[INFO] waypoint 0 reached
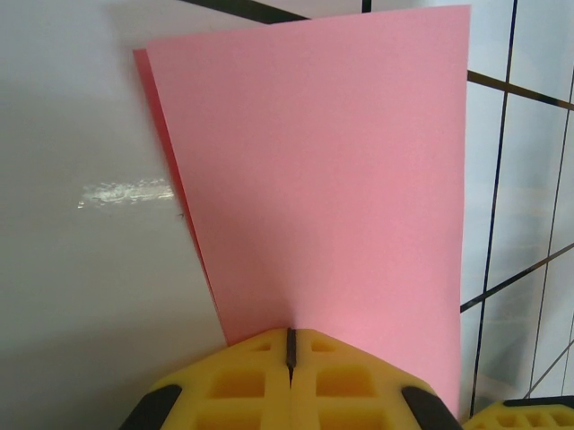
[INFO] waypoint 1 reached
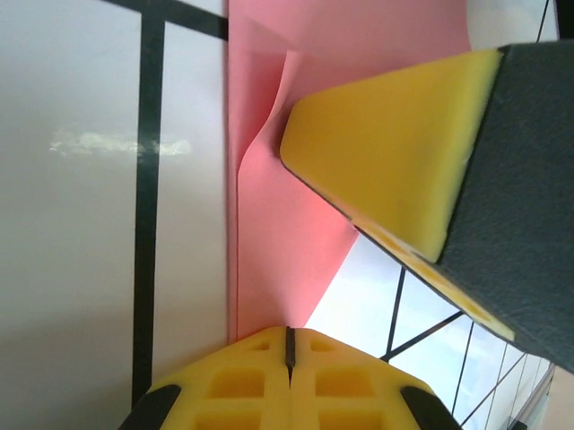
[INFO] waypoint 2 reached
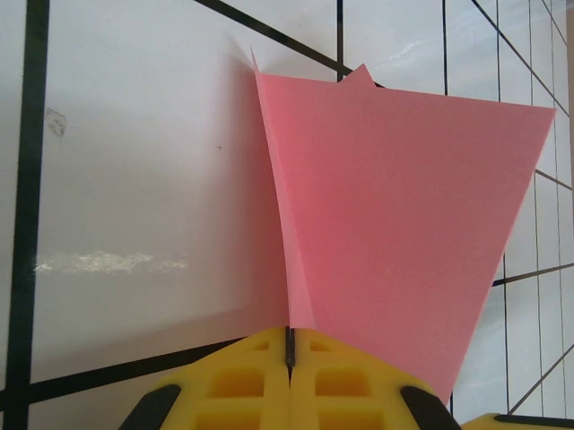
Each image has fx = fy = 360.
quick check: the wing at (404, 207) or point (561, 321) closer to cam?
The wing at (404, 207)
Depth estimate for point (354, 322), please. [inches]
~5.0 inches
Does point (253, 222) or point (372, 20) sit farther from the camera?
Point (372, 20)
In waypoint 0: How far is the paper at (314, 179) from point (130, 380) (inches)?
~2.4 inches
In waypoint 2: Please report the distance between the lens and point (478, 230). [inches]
~5.6 inches
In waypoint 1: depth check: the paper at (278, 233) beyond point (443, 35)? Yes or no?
No
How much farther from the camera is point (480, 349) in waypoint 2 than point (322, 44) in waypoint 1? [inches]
5.9 inches
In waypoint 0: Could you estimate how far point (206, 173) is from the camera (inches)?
~2.9 inches
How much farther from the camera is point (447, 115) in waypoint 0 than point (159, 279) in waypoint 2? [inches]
1.6 inches
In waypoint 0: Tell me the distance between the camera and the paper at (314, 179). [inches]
~3.6 inches
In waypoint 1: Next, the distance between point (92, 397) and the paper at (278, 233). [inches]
~2.0 inches
